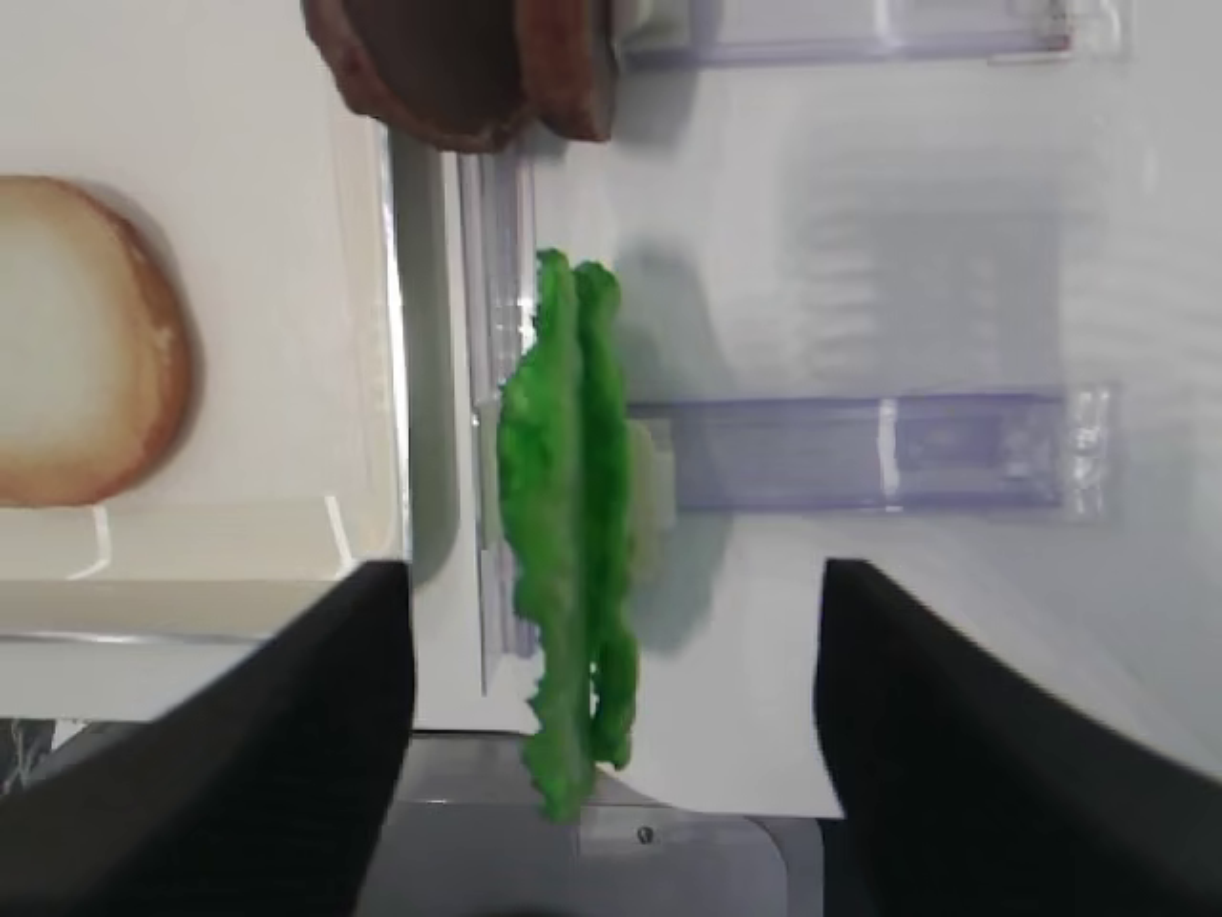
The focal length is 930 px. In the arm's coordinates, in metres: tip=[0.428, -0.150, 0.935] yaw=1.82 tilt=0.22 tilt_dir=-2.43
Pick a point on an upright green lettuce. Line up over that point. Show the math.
Upright green lettuce: at (569, 554)
Going straight down, the gripper lands at: (642, 505)
Error right in the image ≈ -0.010 m
Error up in the image ≈ -0.004 m
Image right, in the arm's axes = (cos(yaw), sin(yaw)) = (cos(1.82), sin(1.82)) = (-0.247, 0.969)
Image up, in the arm's axes = (-sin(yaw), cos(yaw)) = (-0.969, -0.247)
Move = error right * image right + error up * image up = -0.010 * (-0.247, 0.969) + (-0.004) * (-0.969, -0.247) = (0.006, -0.009) m
Goal = tip + move = (0.428, -0.150) + (0.006, -0.009) = (0.434, -0.159) m
Distance to move = sqrt(0.006^2 + (-0.009)^2) = 0.011 m
Lined up already (within 0.02 m)? 0.011 < 0.02, so yes
